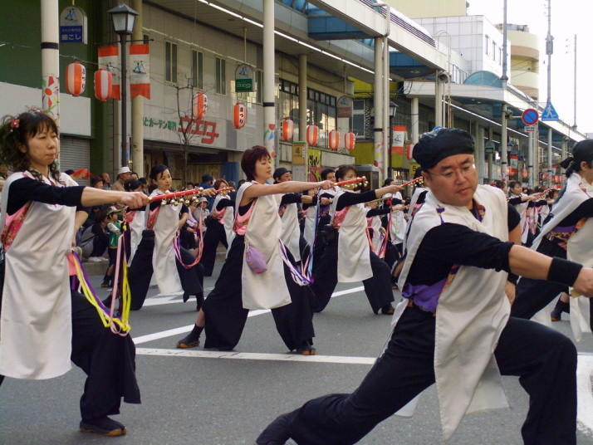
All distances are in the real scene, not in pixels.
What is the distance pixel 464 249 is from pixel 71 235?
2362 mm

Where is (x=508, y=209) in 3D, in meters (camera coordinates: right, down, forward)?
(0.97, -0.06, 3.70)

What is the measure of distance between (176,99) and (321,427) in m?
22.0

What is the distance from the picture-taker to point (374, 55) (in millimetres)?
29547

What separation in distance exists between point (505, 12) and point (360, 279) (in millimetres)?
43026

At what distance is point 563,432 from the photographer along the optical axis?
3.24 meters

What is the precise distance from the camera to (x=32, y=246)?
4.41 meters

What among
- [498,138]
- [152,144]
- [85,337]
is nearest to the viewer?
[85,337]

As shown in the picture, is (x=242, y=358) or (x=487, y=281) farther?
(x=242, y=358)

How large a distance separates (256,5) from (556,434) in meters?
22.5

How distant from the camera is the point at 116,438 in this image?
4.64m

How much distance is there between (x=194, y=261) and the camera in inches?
393

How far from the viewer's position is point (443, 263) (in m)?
3.37

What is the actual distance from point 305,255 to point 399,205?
266 centimetres

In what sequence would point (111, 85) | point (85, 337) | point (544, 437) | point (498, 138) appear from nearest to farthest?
1. point (544, 437)
2. point (85, 337)
3. point (111, 85)
4. point (498, 138)

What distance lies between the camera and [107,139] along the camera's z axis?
886 inches

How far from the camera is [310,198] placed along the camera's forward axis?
35.3ft

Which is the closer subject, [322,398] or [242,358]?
[322,398]

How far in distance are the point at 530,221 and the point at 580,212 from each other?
43.5 ft

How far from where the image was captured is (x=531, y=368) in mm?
3330

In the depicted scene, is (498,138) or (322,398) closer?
(322,398)

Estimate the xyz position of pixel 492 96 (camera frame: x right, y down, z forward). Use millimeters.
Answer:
(11754, -7561, 48688)

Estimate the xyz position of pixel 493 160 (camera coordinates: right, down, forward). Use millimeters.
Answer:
(16419, -5150, 67438)
